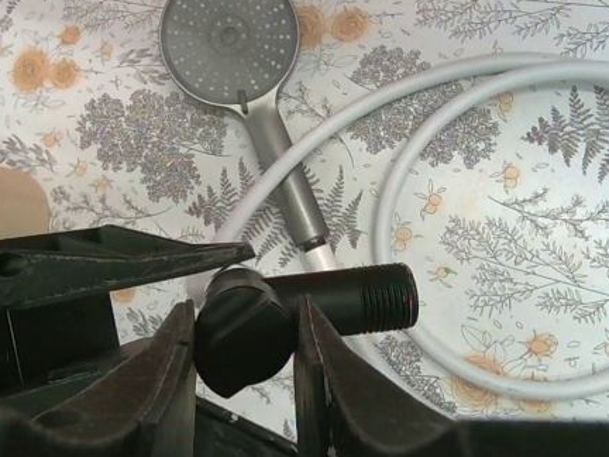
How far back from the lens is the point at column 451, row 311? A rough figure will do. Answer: 18 inches.
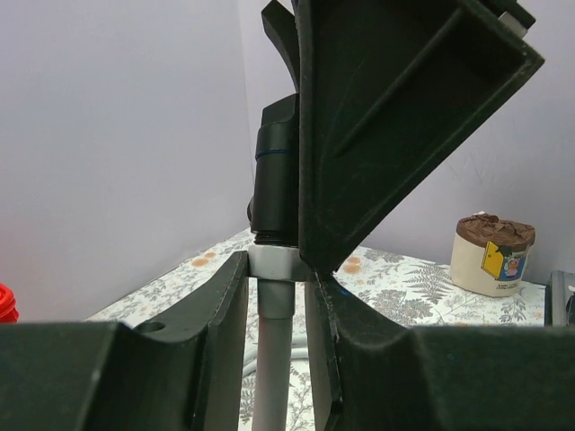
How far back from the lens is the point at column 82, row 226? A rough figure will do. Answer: 26 inches.
